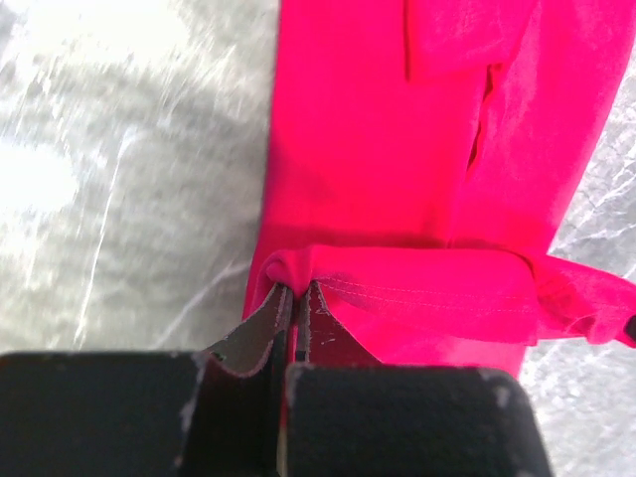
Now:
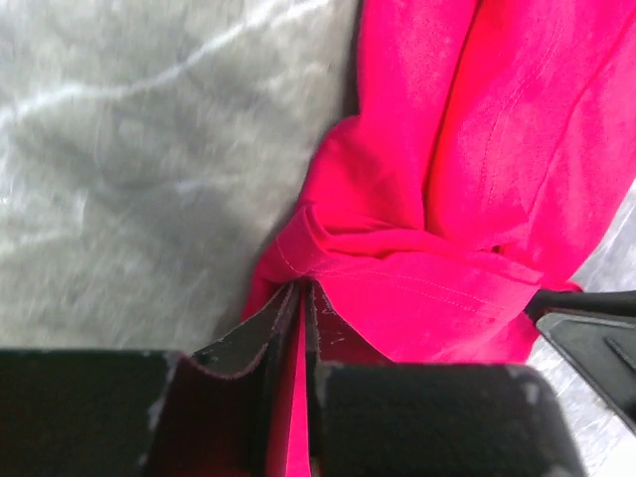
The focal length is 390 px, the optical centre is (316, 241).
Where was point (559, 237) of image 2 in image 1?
[584, 46]
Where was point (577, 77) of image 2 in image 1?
out of view
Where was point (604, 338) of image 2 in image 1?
out of view
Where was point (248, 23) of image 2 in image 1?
out of view
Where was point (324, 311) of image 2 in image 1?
on the gripper
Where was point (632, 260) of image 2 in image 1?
out of view
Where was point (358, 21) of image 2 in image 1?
out of view
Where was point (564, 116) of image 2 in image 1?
out of view
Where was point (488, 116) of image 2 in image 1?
out of view
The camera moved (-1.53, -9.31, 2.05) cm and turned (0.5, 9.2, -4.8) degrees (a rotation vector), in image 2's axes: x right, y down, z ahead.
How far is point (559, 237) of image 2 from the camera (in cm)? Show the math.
Match in image 1: (584, 46)
Lens distortion: small
Corrected for the turn = (584, 46) rotated by (-0.5, -9.2, 4.8) degrees = (513, 86)
Shift in y = 86 - 237 = -151 px
Pixels from centre = 86 - 241 = -155 px
Depth = (focal length · move down - pixels from centre · move ahead) / shift = (390 · (-9.31) - (-155) · 2.05) / (-151) = (-3630.9 - (-317.75)) / (-151) = -3313.15 / (-151) = 21.9 cm
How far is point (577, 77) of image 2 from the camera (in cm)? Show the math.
Match in image 1: out of view, so can't triangulate
Depth by eye ≈ 18.0 cm
